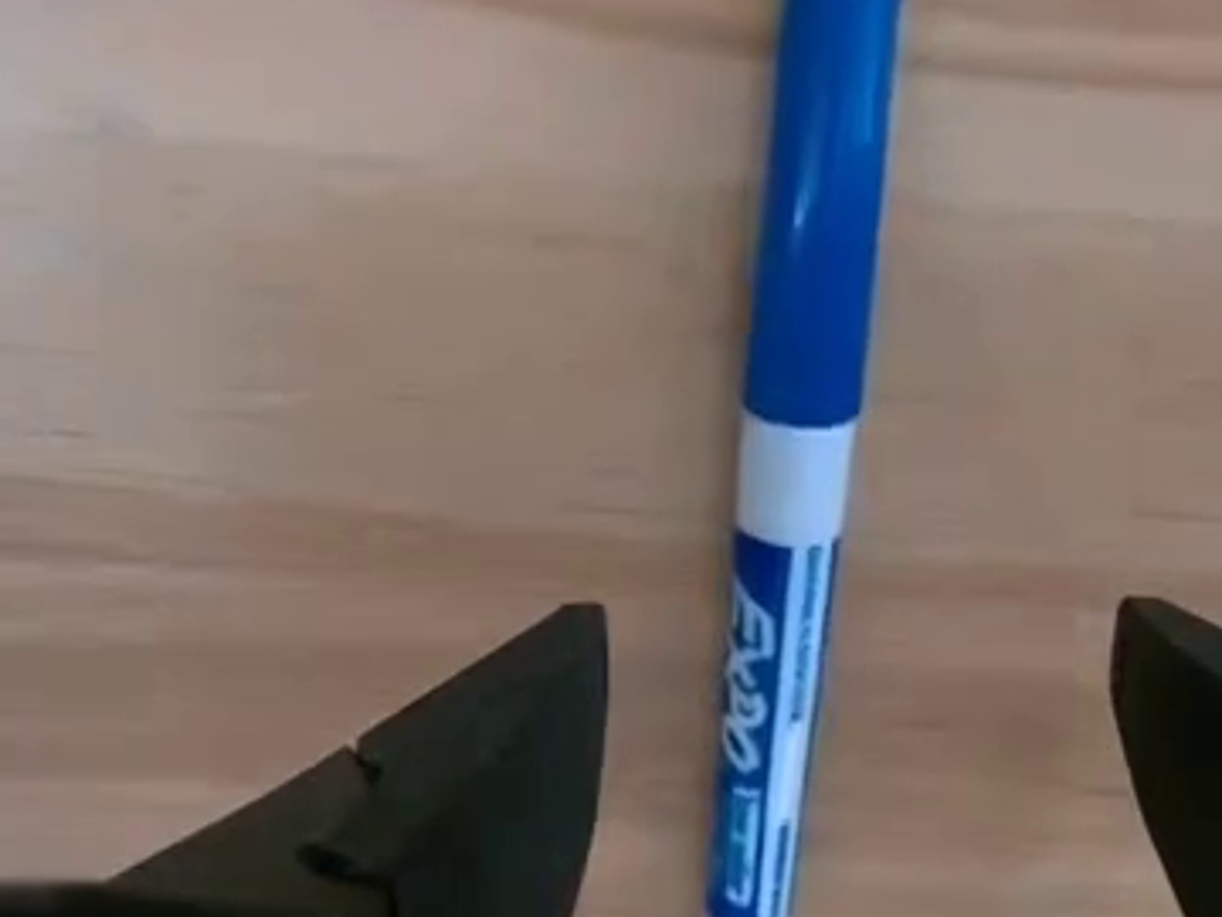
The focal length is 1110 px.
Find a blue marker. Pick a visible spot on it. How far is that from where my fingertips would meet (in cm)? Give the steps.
Where the fingertips would meet: pixel (874, 645), depth ~ 10.9 cm
Blue marker: pixel (823, 171), depth ~ 10.3 cm
Ahead = object depth - fingertip depth = 10.3 - 10.9 = -0.6 cm
Right of the fingertips ~ -0.5 cm
Down from the fingertips ~ -4.5 cm
Distance = sqrt(ahead**2 + right**2 + down**2) = sqrt((-0.6)**2 + (-0.5)**2 + (-4.5)**2) = 4.6 cm
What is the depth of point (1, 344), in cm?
11.1
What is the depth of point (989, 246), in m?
0.114
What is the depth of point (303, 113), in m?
0.106
